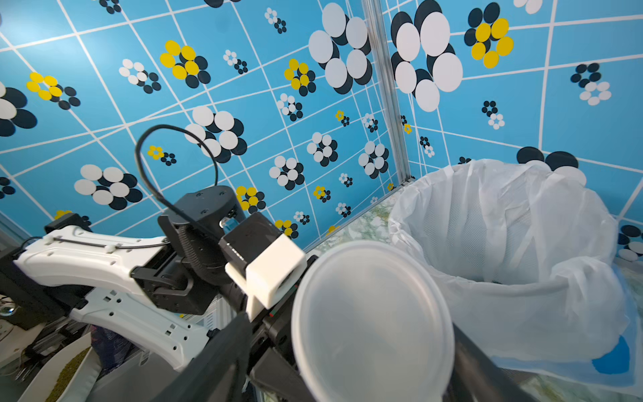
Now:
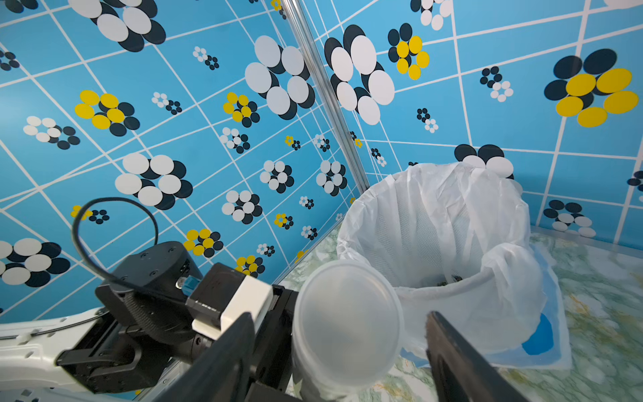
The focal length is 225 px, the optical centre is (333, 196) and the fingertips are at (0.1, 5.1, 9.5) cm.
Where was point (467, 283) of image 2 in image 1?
[535, 288]
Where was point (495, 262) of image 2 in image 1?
[571, 273]
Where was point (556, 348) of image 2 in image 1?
[631, 373]
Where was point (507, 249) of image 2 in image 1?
[588, 262]
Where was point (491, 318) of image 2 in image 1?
[552, 328]
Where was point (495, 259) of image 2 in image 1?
[572, 270]
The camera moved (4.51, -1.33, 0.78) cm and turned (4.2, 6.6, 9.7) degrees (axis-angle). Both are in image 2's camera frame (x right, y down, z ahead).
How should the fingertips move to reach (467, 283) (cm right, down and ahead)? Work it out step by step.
Same point in image 1: (535, 288)
Lens distortion: small
With the camera's turn undone = (535, 288) rotated by (-4.2, -6.6, -9.7) degrees = (509, 267)
Shift in x = 509 - 467 = 42 px
Pixels from centre = 509 - 333 = 176 px
Depth = (focal length · move right - pixels from centre · move ahead) / shift = (225 · 4.51 - 176 · 0.78) / 42 = (1014.75 - 137.28) / 42 = 877.47 / 42 = 20.9 cm
Right of the camera ≈ 12.4 cm
Down from the camera ≈ 7.5 cm
Offset = (right, down, depth) - fingertips = (12.4, 7.5, 20.9) - (0.1, 5.1, 9.5) = (12.3, 2.4, 11.4) cm
Between the fingers? no
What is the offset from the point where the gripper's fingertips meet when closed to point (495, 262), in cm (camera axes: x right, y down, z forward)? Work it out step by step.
Same point in image 1: (571, 273)
Lens distortion: small
With the camera's turn undone = (571, 273) rotated by (-4.2, -6.6, -9.7) degrees = (535, 246)
Shift in x = 535 - 495 = 40 px
Pixels from centre = 535 - 333 = 202 px
Depth = (focal length · move right - pixels from centre · move ahead) / shift = (225 · 4.51 - 202 · 0.78) / 40 = (1014.75 - 157.56) / 40 = 857.19 / 40 = 21.4 cm
Right of the camera ≈ 15.3 cm
Down from the camera ≈ 5.8 cm
Offset = (right, down, depth) - fingertips = (15.3, 5.8, 21.4) - (0.1, 5.1, 9.5) = (15.2, 0.7, 11.9) cm
Between the fingers? no
